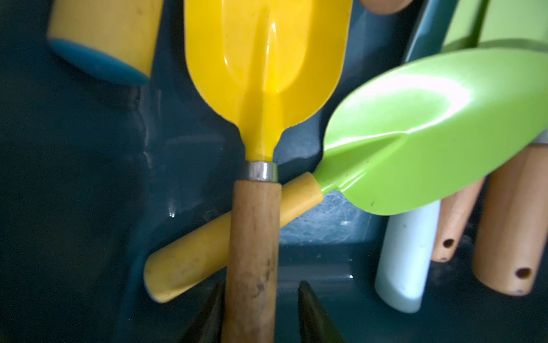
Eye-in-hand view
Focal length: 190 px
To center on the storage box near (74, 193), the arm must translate left.
